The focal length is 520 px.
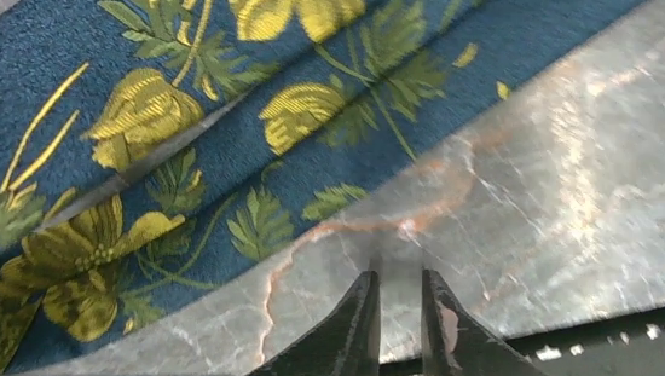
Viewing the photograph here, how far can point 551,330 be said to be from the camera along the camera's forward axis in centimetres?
15.0

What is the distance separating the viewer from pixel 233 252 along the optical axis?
14.2 centimetres

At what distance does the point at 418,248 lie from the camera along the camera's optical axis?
5.77 inches

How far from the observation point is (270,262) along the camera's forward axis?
0.155 m

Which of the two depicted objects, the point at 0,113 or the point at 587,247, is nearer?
the point at 0,113

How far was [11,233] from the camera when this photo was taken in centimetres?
9.4

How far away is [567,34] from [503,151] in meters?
0.032

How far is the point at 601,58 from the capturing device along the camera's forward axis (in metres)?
0.122

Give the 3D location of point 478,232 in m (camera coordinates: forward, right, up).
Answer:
(0.142, 0.041, -0.013)

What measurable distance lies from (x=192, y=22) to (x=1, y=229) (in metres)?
0.048

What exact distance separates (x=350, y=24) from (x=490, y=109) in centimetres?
4.1

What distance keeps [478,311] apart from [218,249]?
76 mm

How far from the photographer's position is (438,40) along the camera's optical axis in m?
0.123

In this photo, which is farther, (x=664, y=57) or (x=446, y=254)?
(x=446, y=254)

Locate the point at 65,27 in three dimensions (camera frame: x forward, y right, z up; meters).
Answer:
(0.099, -0.046, 0.028)

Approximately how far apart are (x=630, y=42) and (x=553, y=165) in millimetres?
35

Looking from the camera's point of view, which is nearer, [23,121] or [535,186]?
[23,121]

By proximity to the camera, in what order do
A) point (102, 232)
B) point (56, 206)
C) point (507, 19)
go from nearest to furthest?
point (56, 206) < point (507, 19) < point (102, 232)

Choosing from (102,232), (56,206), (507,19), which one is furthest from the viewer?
(102,232)

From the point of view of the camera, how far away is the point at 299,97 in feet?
0.429

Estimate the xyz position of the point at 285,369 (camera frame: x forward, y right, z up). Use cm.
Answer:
(8.1, -0.7, -2.8)

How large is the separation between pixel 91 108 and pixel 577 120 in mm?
109

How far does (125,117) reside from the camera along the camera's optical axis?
10.0cm
